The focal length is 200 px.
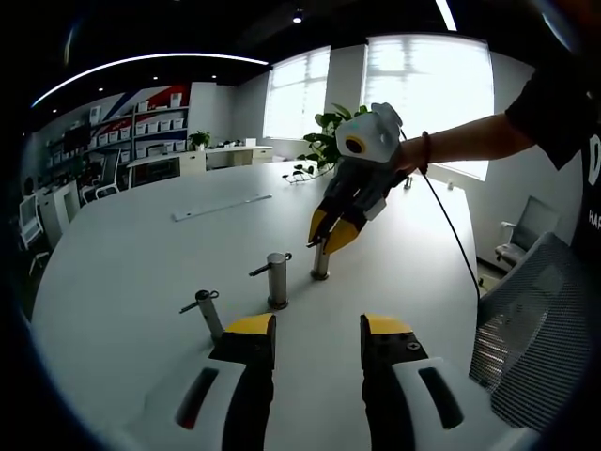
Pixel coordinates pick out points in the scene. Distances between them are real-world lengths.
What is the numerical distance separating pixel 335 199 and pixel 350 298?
0.129 metres

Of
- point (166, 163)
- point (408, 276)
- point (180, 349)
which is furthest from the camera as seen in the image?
point (166, 163)

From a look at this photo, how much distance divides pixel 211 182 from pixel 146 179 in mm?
3859

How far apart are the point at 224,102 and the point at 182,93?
130.6 cm

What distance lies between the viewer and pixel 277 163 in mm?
1213

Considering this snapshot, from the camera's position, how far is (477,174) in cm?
158.7

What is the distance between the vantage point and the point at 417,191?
94.0 centimetres

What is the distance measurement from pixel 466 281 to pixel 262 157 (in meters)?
3.363

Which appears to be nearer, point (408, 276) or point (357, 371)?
point (357, 371)

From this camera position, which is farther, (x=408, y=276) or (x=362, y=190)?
(x=408, y=276)

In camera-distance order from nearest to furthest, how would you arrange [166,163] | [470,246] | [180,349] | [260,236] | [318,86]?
1. [180,349]
2. [260,236]
3. [470,246]
4. [318,86]
5. [166,163]

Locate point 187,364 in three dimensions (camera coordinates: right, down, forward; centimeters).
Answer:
(-11.9, 12.7, 12.6)

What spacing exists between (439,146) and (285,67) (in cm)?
446.2

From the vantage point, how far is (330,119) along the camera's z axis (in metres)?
0.758

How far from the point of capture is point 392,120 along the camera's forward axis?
19.1cm

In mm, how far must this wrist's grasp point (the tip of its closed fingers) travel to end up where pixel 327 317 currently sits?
103

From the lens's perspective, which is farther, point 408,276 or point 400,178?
point 408,276

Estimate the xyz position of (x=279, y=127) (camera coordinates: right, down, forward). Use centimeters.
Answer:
(-71.3, -208.6, 366.0)

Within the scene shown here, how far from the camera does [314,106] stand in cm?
296.4

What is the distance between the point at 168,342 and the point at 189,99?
5.744 metres

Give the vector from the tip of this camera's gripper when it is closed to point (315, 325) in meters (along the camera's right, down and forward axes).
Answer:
(-0.003, 0.046, 0.081)

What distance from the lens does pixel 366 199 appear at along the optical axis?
0.777ft

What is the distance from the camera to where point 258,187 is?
67.1 centimetres

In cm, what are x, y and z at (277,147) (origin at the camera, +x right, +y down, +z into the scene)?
(-74.9, -165.8, 378.9)

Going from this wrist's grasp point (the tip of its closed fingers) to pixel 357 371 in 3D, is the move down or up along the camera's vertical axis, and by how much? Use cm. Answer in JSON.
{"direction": "down", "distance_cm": 7.4}

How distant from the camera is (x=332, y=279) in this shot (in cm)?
27.1

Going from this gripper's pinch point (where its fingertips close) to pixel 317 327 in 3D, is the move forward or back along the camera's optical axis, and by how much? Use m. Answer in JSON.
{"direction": "forward", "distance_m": 0.079}
